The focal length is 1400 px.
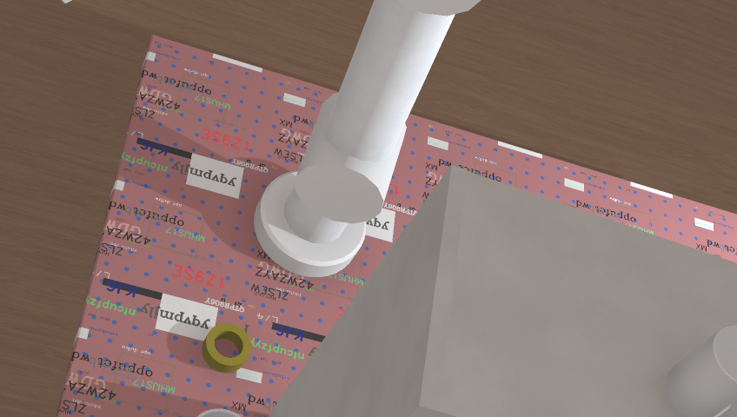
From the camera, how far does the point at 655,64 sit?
330.6cm

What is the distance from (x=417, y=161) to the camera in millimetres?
1754

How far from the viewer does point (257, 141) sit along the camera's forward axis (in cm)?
168.4

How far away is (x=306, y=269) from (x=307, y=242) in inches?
1.21

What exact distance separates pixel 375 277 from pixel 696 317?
0.922ft

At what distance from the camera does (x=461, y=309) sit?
3.390 feet

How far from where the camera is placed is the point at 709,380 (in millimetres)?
1016

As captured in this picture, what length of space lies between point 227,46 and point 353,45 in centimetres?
28.6

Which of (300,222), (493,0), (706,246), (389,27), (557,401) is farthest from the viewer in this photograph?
(493,0)

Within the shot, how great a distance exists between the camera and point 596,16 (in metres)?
3.32

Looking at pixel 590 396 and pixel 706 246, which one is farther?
pixel 706 246

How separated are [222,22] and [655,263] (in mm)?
1919

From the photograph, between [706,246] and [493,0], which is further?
[493,0]

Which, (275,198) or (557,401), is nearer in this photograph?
(557,401)

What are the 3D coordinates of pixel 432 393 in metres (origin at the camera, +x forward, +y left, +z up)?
(0.987, -0.045, -0.131)

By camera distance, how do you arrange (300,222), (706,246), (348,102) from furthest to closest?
(706,246), (300,222), (348,102)

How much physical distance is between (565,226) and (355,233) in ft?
1.77

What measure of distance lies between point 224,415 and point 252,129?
0.44 m

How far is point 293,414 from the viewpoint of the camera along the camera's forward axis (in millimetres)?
1378

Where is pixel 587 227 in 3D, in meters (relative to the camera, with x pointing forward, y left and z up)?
(1.117, -0.175, -0.015)

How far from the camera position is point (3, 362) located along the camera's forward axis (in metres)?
2.37

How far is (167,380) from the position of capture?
1482mm

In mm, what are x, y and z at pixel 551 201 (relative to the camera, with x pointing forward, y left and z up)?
(1118, -146, 6)
